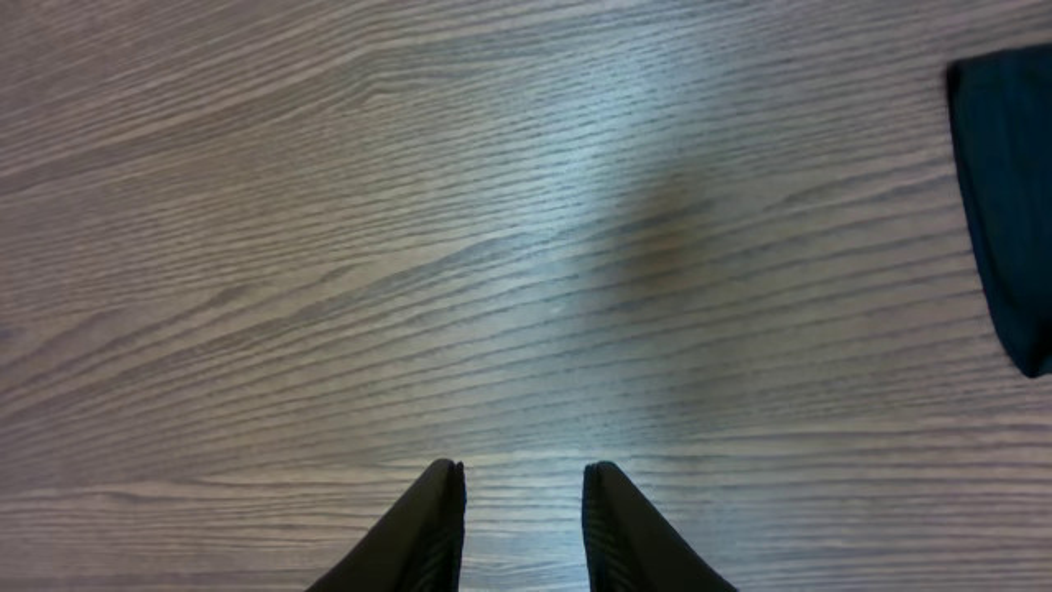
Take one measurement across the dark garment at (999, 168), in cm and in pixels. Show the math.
Real size ~ 12.1 cm
Opposite edges: (999, 53), (999, 337)
Apparent size = 337 - 53 = 284 px
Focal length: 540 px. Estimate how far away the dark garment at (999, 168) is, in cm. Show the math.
Depth = focal length * real size / apparent size = 540 * 12.1 / 284 = 23.0 cm
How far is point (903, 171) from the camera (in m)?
0.23
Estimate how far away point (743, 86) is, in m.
0.23
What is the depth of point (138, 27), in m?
0.28
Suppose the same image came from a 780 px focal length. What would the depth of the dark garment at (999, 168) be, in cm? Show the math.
Depth = focal length * real size / apparent size = 780 * 12.1 / 284 = 33.2 cm
